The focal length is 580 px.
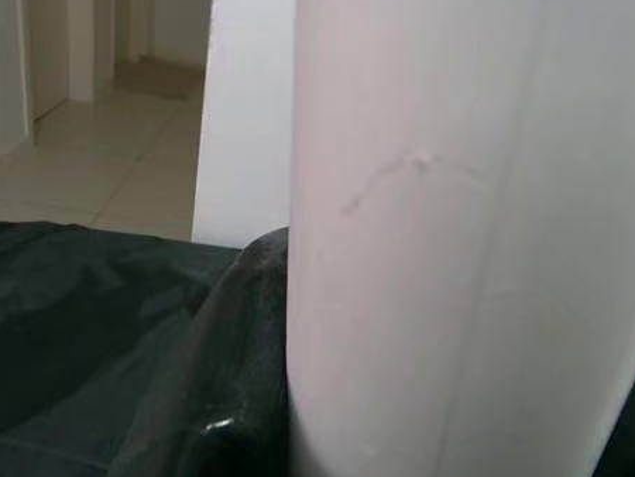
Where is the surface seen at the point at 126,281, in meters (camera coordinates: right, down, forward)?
(-0.180, 0.040, 0.560)

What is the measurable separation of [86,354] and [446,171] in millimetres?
461

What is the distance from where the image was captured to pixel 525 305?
5.9 centimetres

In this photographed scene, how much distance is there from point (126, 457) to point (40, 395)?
16.19 inches

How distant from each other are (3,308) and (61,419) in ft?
0.460

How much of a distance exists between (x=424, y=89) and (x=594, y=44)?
1.5 centimetres

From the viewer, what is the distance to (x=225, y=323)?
64 mm

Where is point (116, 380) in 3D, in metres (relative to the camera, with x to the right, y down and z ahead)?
(-0.149, 0.105, 0.443)

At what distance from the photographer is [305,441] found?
0.061 meters

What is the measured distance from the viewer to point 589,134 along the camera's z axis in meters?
0.051

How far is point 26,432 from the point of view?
1.280ft

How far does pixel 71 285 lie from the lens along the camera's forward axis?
53.7 cm

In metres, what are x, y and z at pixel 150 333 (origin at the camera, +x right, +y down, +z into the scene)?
(-0.139, 0.079, 0.495)

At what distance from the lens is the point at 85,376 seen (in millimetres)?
442

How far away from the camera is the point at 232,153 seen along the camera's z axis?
1.941 feet

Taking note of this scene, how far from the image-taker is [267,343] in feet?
0.201
